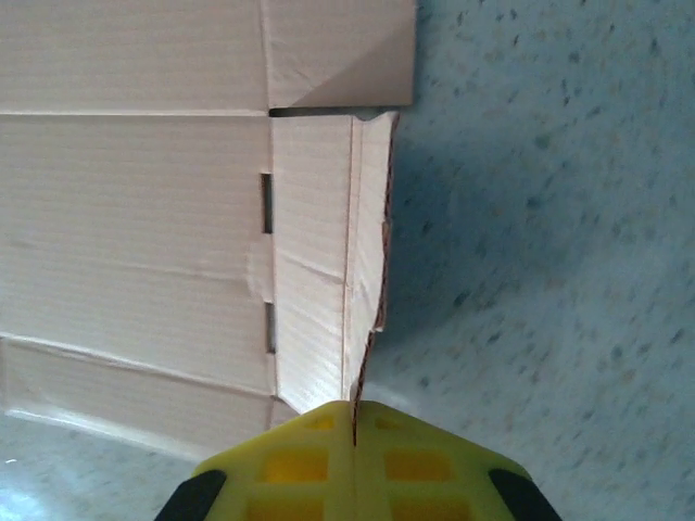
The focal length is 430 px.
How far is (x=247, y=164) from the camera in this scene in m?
0.148

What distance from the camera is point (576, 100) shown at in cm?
11.6

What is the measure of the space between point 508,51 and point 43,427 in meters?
0.256

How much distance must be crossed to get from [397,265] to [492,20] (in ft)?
0.250

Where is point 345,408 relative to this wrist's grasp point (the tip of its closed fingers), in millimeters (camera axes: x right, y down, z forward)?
(-2, -6, -8)

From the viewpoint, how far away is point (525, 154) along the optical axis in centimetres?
12.3

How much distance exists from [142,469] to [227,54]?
180 mm

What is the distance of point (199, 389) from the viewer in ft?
0.571

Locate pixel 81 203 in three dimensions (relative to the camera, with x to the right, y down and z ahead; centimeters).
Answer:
(-11.0, -2.5, 17.3)

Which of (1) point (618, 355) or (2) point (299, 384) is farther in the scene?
(2) point (299, 384)

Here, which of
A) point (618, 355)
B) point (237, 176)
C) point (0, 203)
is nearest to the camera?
point (618, 355)

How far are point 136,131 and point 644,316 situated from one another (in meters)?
0.182

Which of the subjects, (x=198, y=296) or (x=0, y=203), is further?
(x=0, y=203)

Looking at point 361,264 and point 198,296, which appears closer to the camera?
point 361,264

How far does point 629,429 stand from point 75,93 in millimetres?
228

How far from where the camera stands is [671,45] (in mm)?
108

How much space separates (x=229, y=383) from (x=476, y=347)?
0.096 metres

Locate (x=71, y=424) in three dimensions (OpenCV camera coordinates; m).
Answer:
(-0.133, 0.077, 0.201)

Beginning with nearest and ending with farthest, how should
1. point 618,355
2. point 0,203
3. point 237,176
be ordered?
point 618,355 < point 237,176 < point 0,203

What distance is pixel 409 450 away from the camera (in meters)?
0.072

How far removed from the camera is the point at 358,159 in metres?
0.129

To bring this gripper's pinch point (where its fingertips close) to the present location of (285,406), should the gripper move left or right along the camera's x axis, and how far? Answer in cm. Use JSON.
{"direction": "left", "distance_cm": 2.6}

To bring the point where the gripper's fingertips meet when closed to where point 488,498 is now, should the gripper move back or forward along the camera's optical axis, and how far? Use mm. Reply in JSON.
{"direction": "back", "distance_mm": 37}

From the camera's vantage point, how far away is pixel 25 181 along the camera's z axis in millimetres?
179

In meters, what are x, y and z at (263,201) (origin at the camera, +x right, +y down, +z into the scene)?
(-0.030, -0.022, 0.149)

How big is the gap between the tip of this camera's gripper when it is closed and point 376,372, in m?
0.057

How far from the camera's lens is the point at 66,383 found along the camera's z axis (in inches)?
7.73
